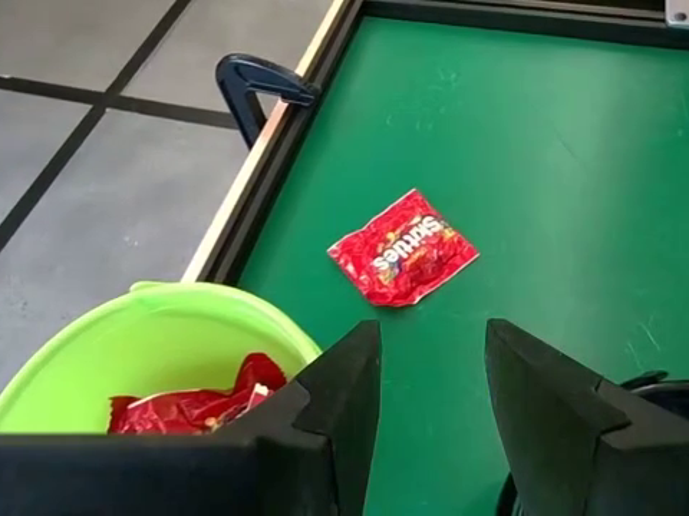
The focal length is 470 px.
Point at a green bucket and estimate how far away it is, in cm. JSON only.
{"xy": [150, 343], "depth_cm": 22.7}
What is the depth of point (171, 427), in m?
0.234
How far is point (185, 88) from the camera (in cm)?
174.1
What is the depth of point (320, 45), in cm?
42.9
